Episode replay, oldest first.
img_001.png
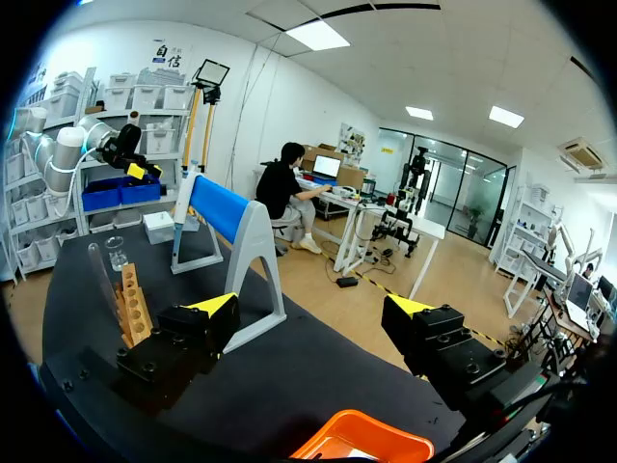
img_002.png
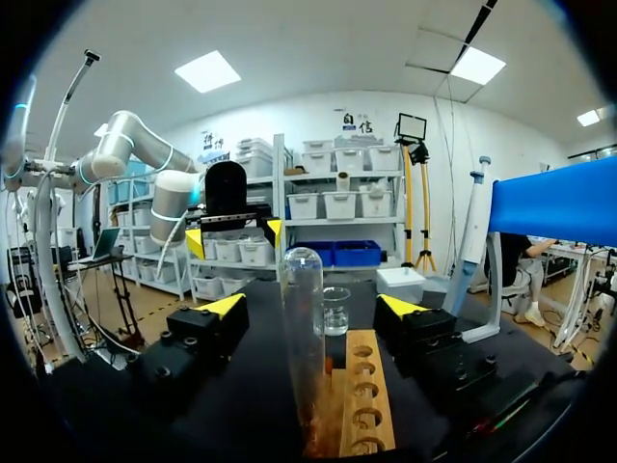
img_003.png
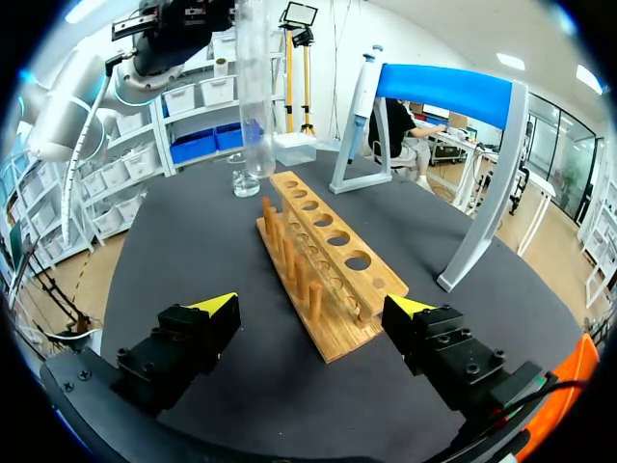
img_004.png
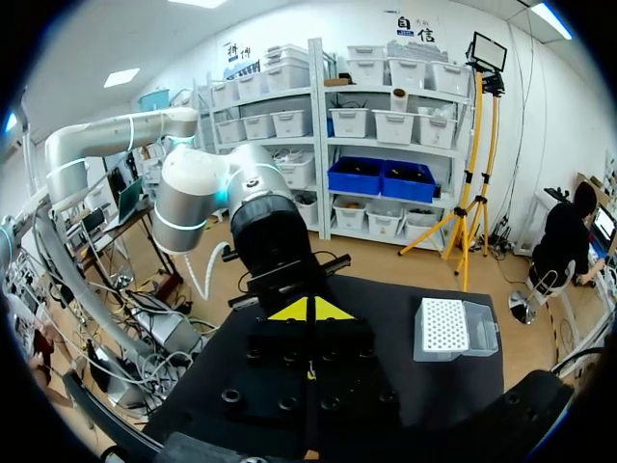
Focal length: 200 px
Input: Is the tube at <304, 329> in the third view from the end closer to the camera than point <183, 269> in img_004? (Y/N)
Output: Y
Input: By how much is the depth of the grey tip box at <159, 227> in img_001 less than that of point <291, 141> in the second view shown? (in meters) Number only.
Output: 1.82
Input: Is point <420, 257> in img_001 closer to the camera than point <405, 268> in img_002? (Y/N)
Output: N
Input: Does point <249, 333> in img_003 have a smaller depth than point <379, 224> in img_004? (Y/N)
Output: Y
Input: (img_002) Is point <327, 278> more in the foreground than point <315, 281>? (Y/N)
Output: N
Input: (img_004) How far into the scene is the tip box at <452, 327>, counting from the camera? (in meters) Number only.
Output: 0.29
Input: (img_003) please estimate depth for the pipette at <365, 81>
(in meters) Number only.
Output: 0.27
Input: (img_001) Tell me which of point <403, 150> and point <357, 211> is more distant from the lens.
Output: point <403, 150>
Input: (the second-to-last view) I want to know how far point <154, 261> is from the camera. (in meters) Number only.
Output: 0.26
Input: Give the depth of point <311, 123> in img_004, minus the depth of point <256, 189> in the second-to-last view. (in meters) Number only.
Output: 1.27
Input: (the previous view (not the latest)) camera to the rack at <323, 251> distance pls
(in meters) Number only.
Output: 0.17
